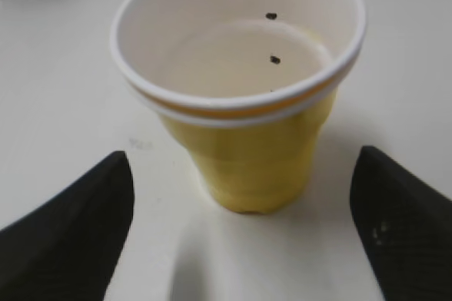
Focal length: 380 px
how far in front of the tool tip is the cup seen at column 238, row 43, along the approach 1.4 inches.
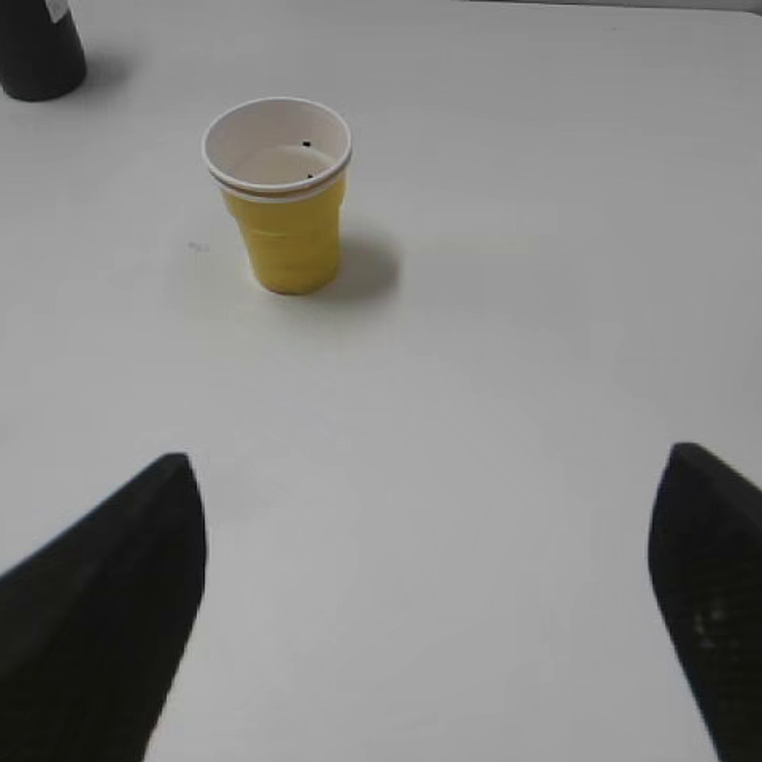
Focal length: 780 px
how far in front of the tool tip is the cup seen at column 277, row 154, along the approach 12.4 inches.
